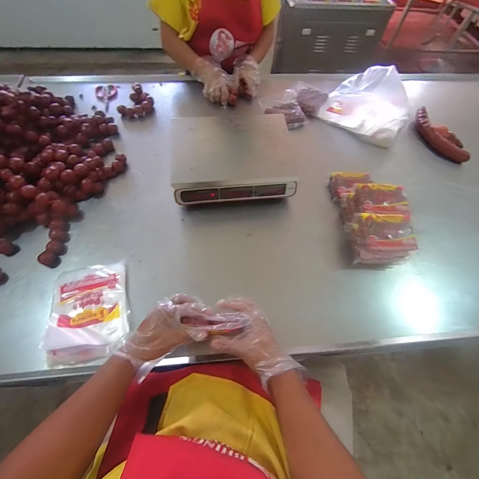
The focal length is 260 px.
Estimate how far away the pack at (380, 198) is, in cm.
69.4
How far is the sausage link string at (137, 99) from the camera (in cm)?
96.6
